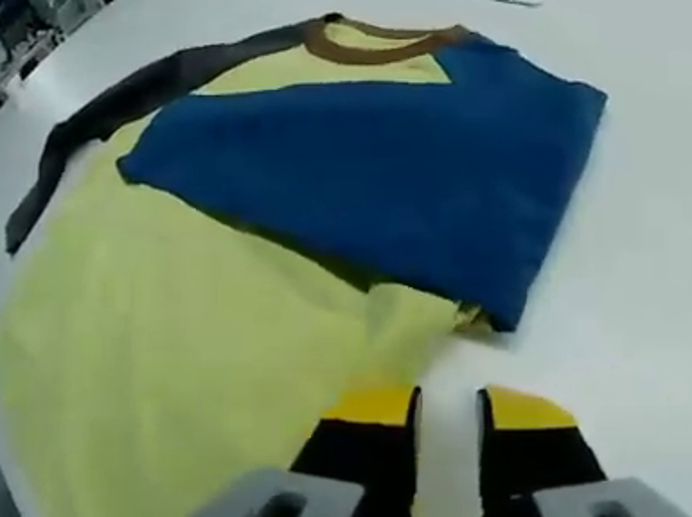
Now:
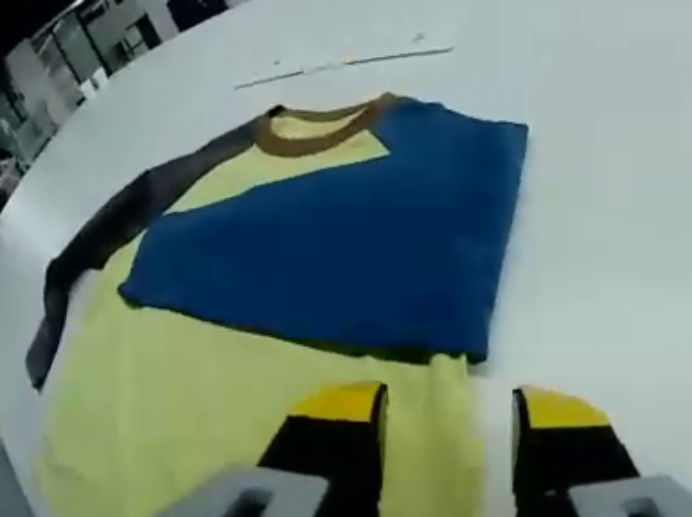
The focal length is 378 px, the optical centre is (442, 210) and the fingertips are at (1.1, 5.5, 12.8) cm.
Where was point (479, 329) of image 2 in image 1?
[516, 290]
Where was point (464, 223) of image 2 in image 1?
[521, 174]
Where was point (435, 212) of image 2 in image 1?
[491, 155]
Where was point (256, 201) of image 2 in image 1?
[291, 100]
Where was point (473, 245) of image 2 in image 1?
[525, 199]
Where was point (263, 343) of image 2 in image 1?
[258, 245]
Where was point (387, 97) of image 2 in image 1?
[457, 30]
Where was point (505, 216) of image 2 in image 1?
[569, 178]
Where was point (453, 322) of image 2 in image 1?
[486, 276]
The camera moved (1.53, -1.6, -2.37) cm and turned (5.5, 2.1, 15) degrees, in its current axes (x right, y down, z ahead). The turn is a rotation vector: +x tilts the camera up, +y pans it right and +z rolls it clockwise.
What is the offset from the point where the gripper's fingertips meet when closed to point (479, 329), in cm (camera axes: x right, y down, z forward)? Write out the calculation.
Same point in image 1: (516, 290)
Lens distortion: small
Corrected for the turn = (516, 290) rotated by (-5.5, -2.1, -15) degrees = (527, 307)
Parallax in x = 527 - 479 = 48 px
Pixels from centre = 527 - 442 = 85 px
Depth = (focal length * move right - pixels from centre * move ahead) / parallax = (378 * 1.53 - 85 * (-2.37)) / 48 = (578.34 - (-201.45)) / 48 = 779.79 / 48 = 16.2 cm
Right of the camera ~ 1.7 cm
Down from the camera ~ 5.3 cm
From the fingertips = (right, down, depth) - fingertips = (1.7, 5.3, 16.2) - (1.1, 5.5, 12.8) = (0.6, -0.2, 3.4) cm
If I closed now, would that point be between the fingertips? no
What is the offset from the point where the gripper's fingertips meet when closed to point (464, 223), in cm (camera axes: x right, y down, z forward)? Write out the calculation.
Same point in image 1: (521, 174)
Lens distortion: small
Corrected for the turn = (521, 174) rotated by (-5.5, -2.1, -15) degrees = (499, 193)
Parallax in x = 499 - 464 = 35 px
Pixels from centre = 499 - 442 = 57 px
Depth = (focal length * move right - pixels from centre * move ahead) / parallax = (378 * 1.53 - 57 * (-2.37)) / 35 = (578.34 - (-135.09)) / 35 = 713.43 / 35 = 20.4 cm
Right of the camera = (x - centre x) * depth / focal length = (464 - 442) * 20.4 / 378 = 1.2 cm
Down from the camera = (y - centre y) * depth / focal length = (223 - 210) * 20.4 / 378 = 0.7 cm
From the fingertips = (right, down, depth) - fingertips = (1.2, 0.7, 20.4) - (1.1, 5.5, 12.8) = (0.1, -4.8, 7.6) cm
If I closed now, would that point be between the fingertips? no
